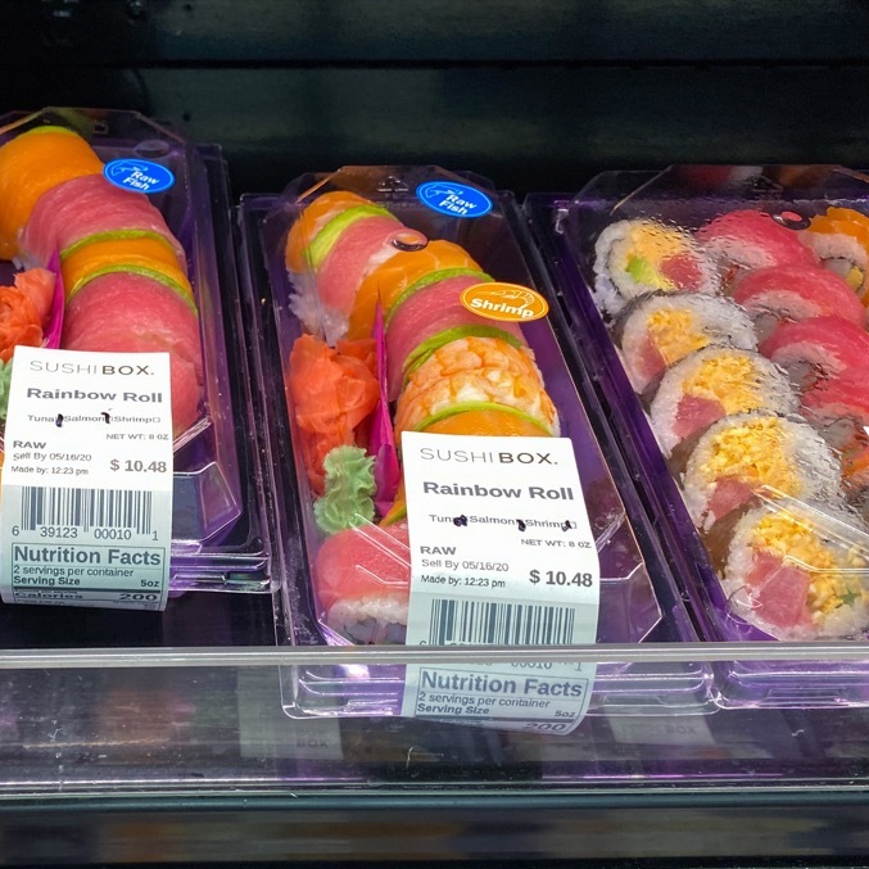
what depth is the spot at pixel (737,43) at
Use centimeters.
about 77.5 cm
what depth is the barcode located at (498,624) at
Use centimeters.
about 57.8 cm
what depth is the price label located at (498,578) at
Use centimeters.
about 57.8 cm
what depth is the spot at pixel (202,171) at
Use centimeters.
about 82.1 cm
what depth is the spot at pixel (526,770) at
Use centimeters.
about 56.4 cm
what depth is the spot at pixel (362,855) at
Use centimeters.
about 57.1 cm
